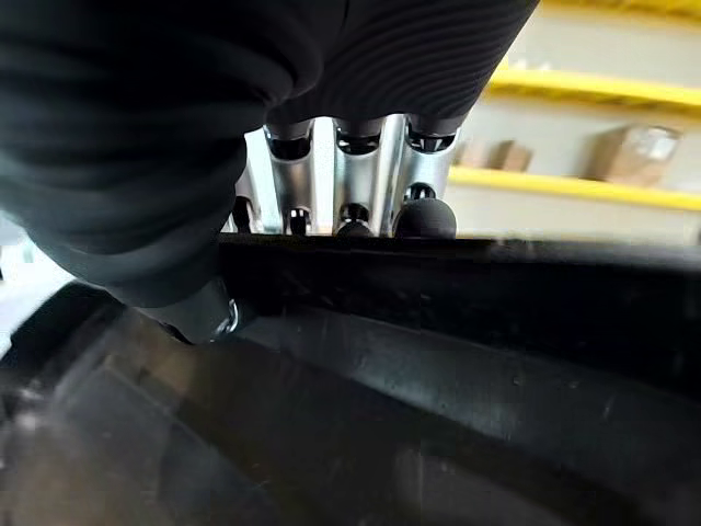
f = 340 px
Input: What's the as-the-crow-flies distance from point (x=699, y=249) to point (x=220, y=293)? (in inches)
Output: around 4.5 in
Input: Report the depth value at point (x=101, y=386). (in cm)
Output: around 18.1 cm
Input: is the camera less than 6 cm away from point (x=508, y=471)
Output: nope
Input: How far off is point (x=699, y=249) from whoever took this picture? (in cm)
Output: around 7.3 cm
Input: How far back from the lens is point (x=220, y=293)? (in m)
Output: around 0.102 m
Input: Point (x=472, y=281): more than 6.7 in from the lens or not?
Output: nope
